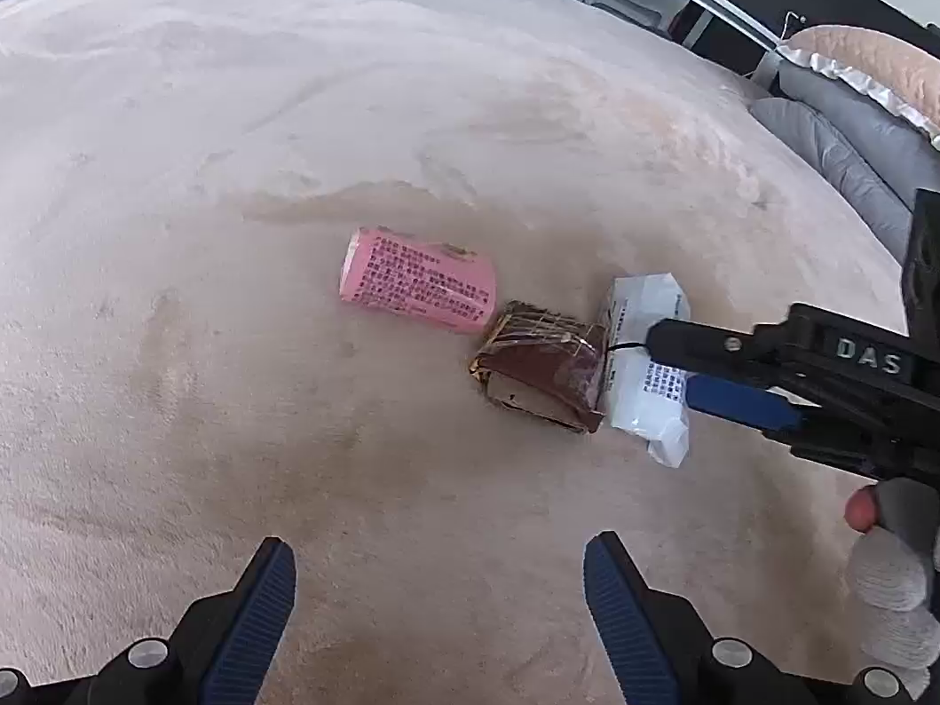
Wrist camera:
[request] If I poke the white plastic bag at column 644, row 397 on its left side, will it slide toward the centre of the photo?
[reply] no
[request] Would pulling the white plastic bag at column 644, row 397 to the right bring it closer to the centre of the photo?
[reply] no
